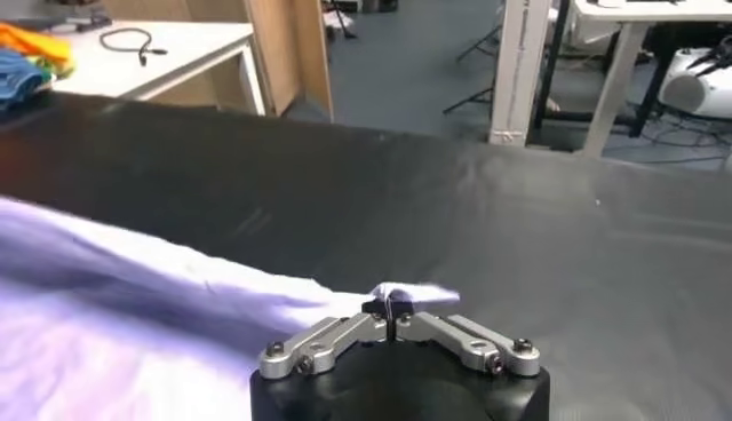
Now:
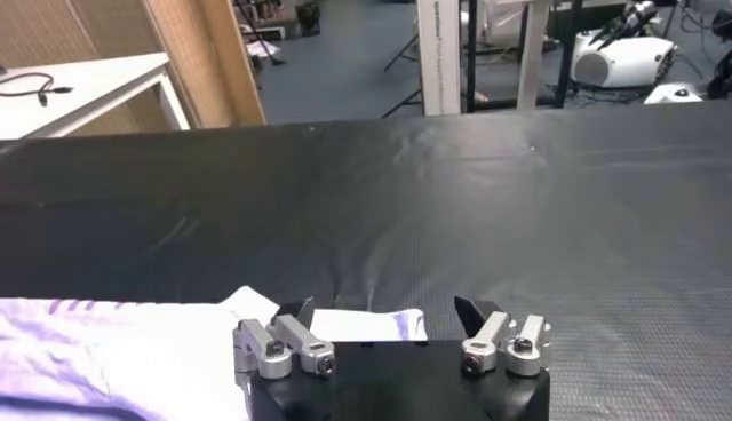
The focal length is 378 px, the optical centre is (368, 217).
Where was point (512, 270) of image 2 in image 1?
[553, 326]
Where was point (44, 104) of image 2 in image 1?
[143, 64]
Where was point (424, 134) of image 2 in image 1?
[491, 164]
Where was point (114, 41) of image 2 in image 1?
[204, 1]
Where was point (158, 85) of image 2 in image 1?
[240, 55]
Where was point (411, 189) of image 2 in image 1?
[469, 221]
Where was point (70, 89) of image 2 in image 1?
[166, 52]
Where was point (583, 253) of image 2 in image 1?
[627, 324]
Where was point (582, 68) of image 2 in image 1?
[674, 90]
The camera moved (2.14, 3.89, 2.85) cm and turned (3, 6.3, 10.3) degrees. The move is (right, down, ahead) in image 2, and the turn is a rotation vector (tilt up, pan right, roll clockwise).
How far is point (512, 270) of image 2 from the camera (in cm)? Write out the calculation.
In image 1: (553, 326)
Lens distortion: small
Corrected for the turn = (553, 326) rotated by (-3, -6.3, -10.3) degrees = (524, 312)
Shift in y = 312 - 270 = 42 px
Pixels from centre = 312 - 217 = 95 px
Depth = (focal length * move down - pixels from centre * move ahead) / shift = (378 * 3.89 - 95 * 2.85) / 42 = (1470.42 - 270.75) / 42 = 1199.67 / 42 = 28.6 cm
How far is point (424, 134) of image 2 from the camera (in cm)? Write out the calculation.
In image 1: (491, 164)
Lens distortion: small
Corrected for the turn = (491, 164) rotated by (-3, -6.3, -10.3) degrees = (437, 168)
Shift in y = 168 - 134 = 34 px
Pixels from centre = 168 - 217 = -49 px
Depth = (focal length * move down - pixels from centre * move ahead) / shift = (378 * 3.89 - (-49) * 2.85) / 34 = (1470.42 - (-139.65)) / 34 = 1610.07 / 34 = 47.4 cm
